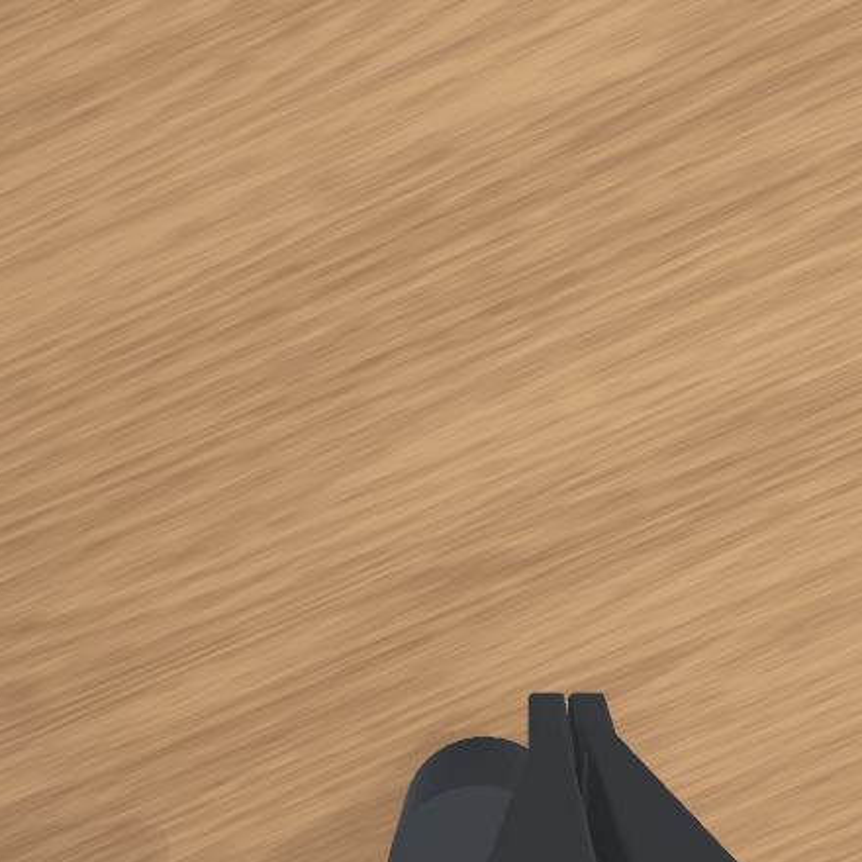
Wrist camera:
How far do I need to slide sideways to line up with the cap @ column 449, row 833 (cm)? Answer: Left: 2.3 centimeters
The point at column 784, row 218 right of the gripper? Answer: Yes
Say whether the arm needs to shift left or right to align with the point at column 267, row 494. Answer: Left
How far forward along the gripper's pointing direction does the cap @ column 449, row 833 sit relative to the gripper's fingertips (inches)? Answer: 0.9 inches
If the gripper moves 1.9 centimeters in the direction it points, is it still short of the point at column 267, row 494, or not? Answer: Yes
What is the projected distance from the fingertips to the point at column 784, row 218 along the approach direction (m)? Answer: 0.047 meters
